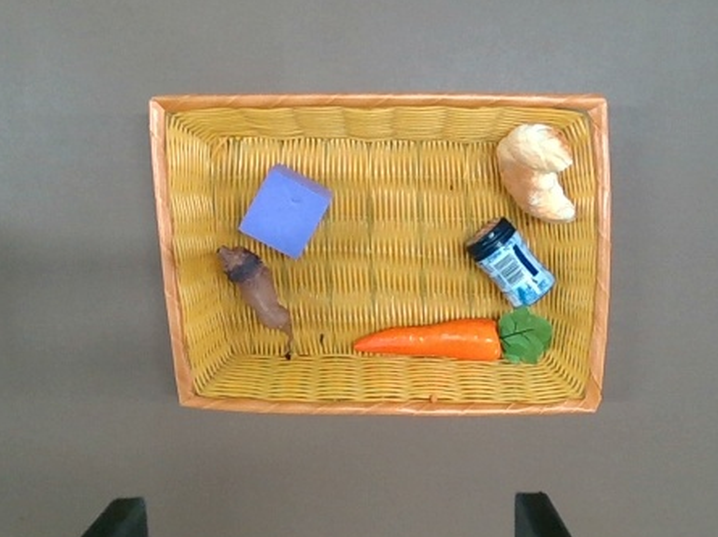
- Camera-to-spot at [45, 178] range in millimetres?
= 621
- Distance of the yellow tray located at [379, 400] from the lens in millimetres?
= 579
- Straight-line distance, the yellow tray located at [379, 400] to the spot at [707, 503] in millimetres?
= 377
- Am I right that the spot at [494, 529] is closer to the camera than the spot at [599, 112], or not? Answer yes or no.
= No
